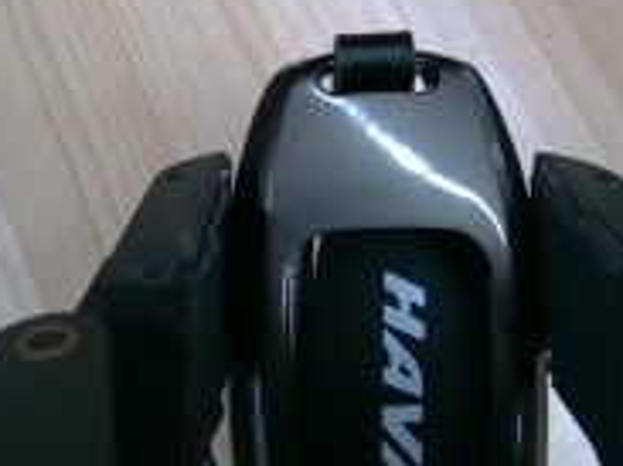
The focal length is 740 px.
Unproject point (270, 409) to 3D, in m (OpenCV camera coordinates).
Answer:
(-0.005, 0.020, 0.088)

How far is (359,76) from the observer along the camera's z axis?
94 mm

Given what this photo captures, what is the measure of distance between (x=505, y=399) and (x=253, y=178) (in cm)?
4.0

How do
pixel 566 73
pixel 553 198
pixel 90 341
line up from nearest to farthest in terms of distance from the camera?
pixel 90 341
pixel 553 198
pixel 566 73

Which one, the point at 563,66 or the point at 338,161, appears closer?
the point at 338,161

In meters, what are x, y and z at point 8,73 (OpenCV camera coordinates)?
(-0.073, -0.038, 0.175)

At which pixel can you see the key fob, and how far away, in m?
[382,324], 0.087 m

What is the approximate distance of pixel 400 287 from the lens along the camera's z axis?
0.088 meters

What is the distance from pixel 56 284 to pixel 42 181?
24mm

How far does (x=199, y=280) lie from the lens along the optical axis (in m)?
0.077

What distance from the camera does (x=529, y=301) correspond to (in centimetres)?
9.0

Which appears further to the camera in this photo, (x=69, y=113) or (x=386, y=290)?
(x=69, y=113)

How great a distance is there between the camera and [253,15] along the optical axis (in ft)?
0.574

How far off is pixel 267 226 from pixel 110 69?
4.05 inches

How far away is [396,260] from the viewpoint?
8.8 centimetres

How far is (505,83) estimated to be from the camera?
0.564ft

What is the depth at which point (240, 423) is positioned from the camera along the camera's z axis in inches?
3.59
